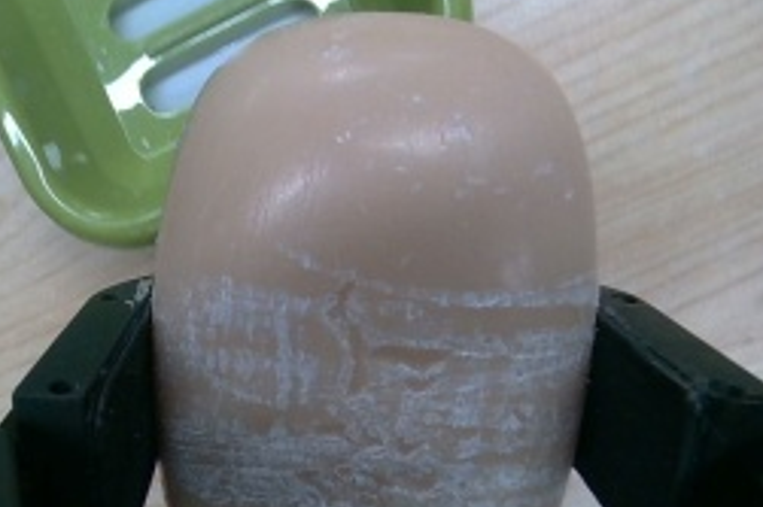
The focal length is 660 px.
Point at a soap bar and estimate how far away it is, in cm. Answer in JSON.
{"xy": [375, 296], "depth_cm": 6.4}
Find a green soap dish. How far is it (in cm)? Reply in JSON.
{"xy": [95, 34], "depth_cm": 15.2}
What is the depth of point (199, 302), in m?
0.07
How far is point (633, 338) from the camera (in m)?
0.07
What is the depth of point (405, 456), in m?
0.07
